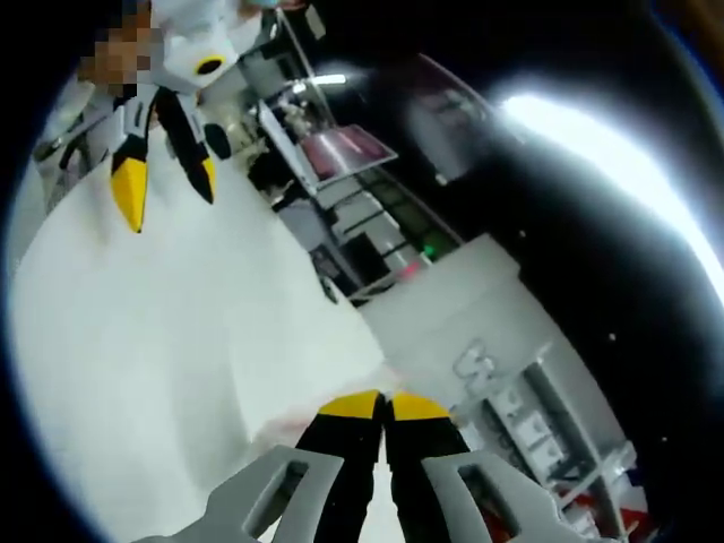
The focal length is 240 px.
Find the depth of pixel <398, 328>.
Around 283cm.
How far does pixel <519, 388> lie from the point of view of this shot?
Around 209cm.
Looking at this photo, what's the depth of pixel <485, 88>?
Around 170cm.
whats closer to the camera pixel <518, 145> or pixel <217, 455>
Pixel <217, 455>.
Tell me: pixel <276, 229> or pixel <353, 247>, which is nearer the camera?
Pixel <276, 229>.
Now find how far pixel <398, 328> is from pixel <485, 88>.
Around 294cm.
